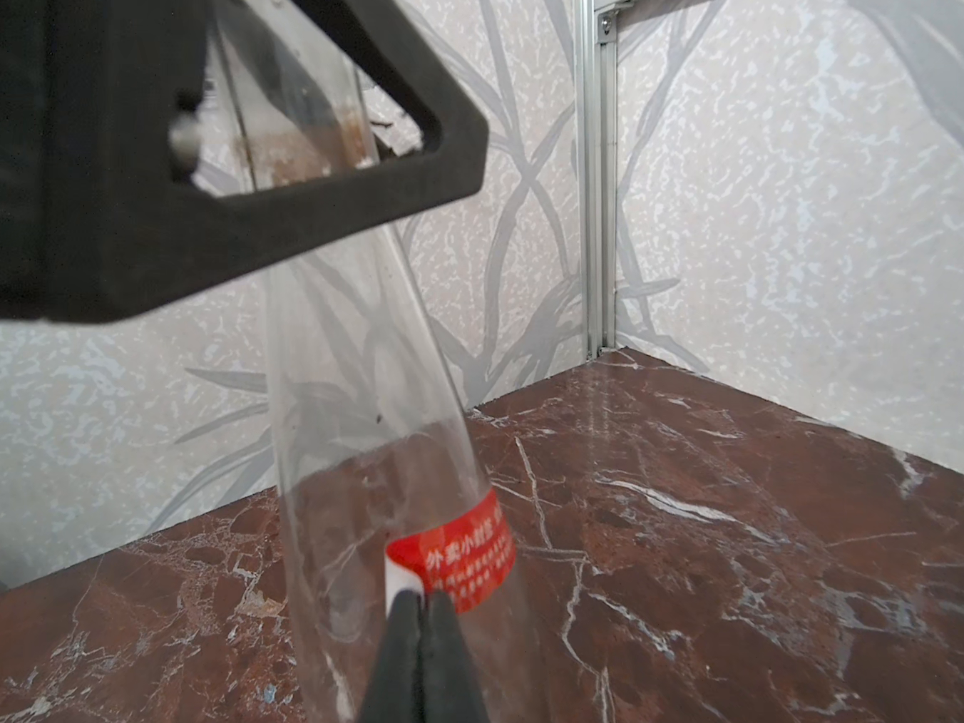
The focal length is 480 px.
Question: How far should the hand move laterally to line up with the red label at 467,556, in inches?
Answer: right: 0.4

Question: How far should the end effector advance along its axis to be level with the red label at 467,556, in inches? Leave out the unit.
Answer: 0.6

